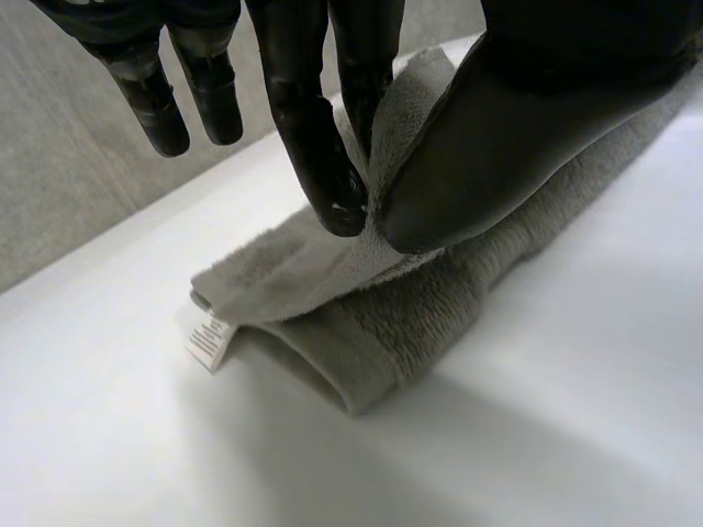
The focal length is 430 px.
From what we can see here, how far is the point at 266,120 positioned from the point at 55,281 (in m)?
0.43

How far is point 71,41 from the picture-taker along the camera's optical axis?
561 mm

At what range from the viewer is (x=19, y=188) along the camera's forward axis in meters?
0.55

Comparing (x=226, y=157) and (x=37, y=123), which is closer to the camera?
(x=37, y=123)

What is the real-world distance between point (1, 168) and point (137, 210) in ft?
0.54

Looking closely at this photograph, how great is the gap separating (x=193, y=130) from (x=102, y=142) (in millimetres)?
132

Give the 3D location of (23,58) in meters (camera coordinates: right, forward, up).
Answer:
(-0.411, 0.534, 0.261)

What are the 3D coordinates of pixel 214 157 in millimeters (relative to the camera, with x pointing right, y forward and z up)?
(-227, 709, 181)

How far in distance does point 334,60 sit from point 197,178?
0.36 meters

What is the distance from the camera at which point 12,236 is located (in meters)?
0.56

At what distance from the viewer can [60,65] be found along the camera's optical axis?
0.56 meters

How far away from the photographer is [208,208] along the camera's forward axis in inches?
19.76

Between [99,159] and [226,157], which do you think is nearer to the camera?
[99,159]

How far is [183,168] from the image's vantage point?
26.80 inches

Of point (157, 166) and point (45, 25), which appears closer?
point (45, 25)

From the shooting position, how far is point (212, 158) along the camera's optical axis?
707 mm

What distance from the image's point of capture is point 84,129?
1.924 feet

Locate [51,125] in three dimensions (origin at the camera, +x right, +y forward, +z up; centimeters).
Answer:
(-39.8, 56.3, 18.7)

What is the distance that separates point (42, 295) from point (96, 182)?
0.698 feet

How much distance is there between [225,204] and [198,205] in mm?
61

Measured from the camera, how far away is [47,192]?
57.2cm
